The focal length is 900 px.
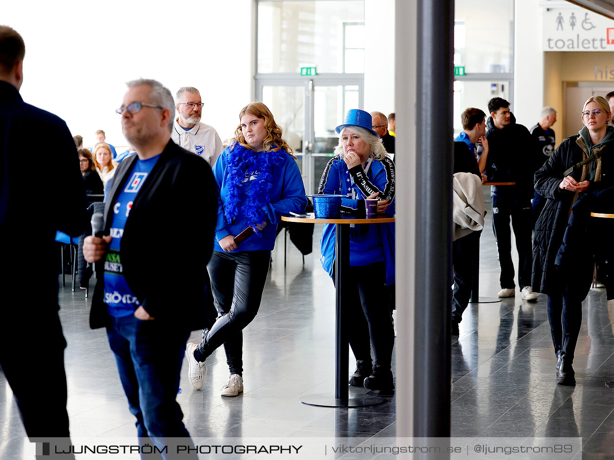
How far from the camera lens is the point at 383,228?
465 cm

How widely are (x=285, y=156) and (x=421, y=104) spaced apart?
1671mm

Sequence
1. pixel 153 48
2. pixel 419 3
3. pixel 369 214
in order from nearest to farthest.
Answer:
pixel 419 3 < pixel 369 214 < pixel 153 48

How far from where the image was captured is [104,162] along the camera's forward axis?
891 centimetres

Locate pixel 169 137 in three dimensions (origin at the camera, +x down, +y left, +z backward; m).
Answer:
(-0.30, 0.44, -2.87)

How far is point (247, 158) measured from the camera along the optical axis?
4495mm

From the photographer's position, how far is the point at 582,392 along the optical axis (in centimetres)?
485

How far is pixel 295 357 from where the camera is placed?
5.68 m

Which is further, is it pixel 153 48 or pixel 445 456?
pixel 153 48

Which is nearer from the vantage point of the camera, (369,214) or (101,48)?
(369,214)

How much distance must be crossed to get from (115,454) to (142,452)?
1118 millimetres

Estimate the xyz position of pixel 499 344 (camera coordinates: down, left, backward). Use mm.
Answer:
(772, -1299, -6077)

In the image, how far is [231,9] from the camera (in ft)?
55.6

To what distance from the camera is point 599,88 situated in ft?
53.9

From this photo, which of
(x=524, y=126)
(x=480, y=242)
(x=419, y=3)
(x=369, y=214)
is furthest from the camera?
(x=480, y=242)

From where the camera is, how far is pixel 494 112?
8165 millimetres

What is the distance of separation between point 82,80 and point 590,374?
10.8 metres

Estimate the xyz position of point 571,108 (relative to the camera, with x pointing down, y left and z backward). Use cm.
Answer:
(-225, -490, -1666)

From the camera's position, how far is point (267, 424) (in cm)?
424

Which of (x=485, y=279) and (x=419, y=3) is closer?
(x=419, y=3)

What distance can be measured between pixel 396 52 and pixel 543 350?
11.1 ft

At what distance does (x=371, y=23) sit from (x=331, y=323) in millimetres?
10498

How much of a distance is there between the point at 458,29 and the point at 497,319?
10.3 meters
